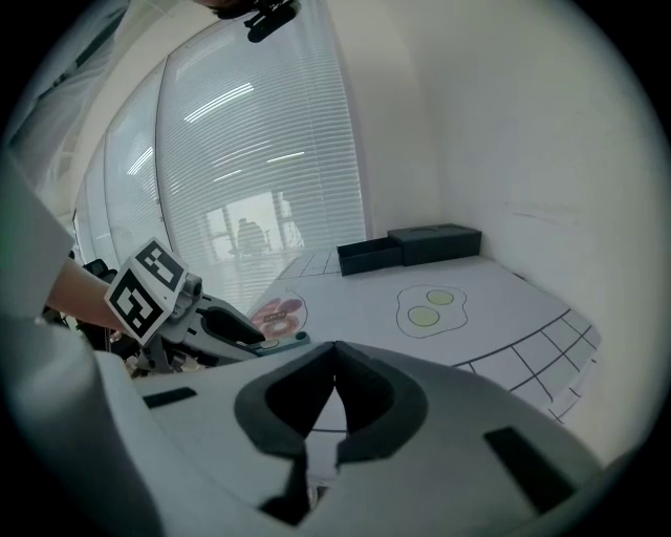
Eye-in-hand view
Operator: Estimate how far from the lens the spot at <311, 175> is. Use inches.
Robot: It's about 21.8 inches away.
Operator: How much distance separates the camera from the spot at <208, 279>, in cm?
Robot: It's about 73.3 centimetres away.
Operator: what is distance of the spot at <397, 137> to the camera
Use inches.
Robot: It's roughly 17.8 inches from the lens.
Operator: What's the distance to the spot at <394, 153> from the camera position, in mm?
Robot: Approximately 474 millimetres.
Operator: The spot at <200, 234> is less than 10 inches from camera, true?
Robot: no
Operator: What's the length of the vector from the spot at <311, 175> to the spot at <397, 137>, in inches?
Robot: Straight line: 13.6 inches.
